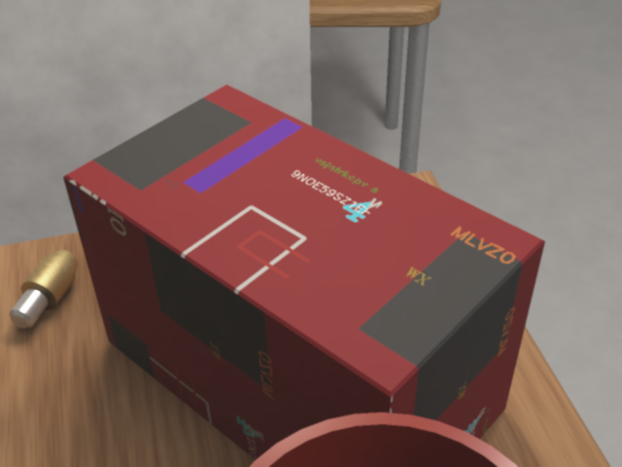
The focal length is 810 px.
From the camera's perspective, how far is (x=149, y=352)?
0.927 feet

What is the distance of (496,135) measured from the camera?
1.65 m

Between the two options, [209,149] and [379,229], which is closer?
[379,229]

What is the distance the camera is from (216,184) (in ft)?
0.81

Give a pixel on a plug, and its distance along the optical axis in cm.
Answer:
[44, 287], 31.0 cm

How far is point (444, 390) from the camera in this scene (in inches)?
8.59

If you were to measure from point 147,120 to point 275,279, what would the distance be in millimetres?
454

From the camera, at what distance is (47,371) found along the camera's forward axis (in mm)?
297

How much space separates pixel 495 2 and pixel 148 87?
65.24 inches

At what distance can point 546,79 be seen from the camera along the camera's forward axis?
1811 millimetres

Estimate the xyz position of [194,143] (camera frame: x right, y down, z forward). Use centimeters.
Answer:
(-3.8, -2.9, 26.5)

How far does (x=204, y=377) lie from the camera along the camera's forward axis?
26.0 cm

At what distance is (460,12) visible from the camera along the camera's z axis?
2056mm

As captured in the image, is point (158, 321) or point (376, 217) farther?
point (158, 321)

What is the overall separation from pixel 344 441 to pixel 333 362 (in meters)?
0.03

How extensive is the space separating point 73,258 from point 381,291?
16.0cm

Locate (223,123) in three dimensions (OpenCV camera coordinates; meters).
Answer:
(-0.030, -0.037, 0.273)

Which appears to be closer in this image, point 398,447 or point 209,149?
point 398,447
